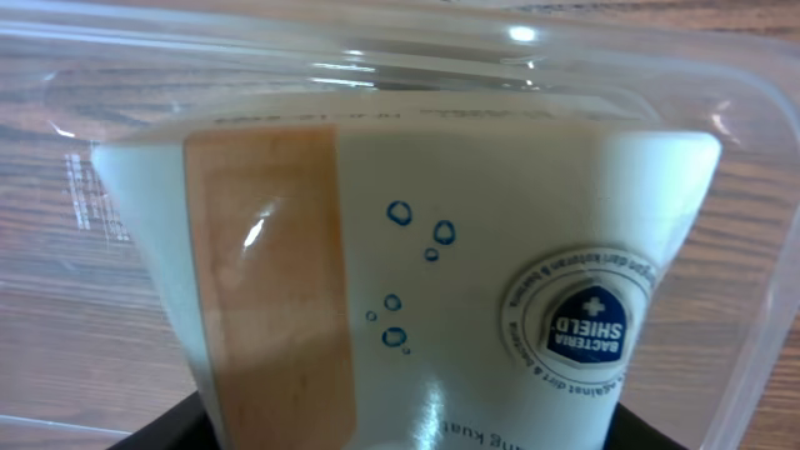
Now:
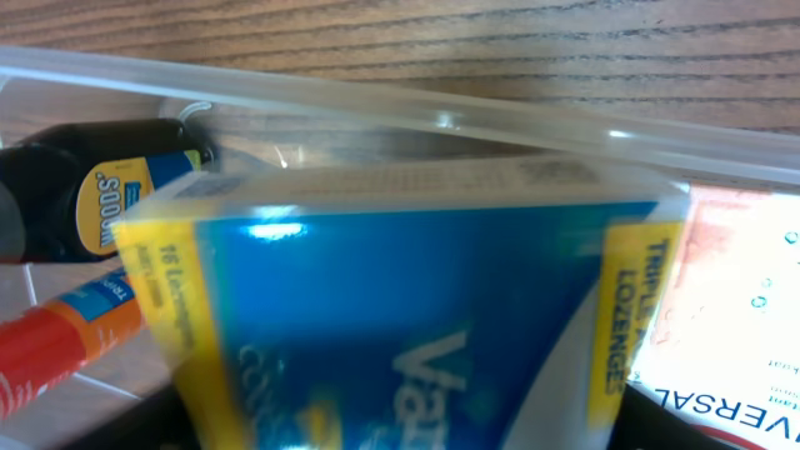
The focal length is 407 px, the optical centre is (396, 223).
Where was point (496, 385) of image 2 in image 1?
moved
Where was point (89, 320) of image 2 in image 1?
out of view
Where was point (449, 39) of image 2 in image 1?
out of view
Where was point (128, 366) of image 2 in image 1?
out of view
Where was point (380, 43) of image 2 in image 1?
out of view
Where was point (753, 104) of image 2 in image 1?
[443, 32]
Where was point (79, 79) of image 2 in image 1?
out of view
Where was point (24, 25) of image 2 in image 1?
out of view
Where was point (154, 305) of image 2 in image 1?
moved
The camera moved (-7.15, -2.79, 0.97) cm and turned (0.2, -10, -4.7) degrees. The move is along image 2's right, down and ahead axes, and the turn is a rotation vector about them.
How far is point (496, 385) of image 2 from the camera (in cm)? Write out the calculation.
In image 1: it moved, so can't triangulate
Depth by eye ≈ 6.2 cm
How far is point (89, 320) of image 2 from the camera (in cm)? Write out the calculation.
In image 1: out of view, so can't triangulate
Depth by eye ≈ 15.2 cm
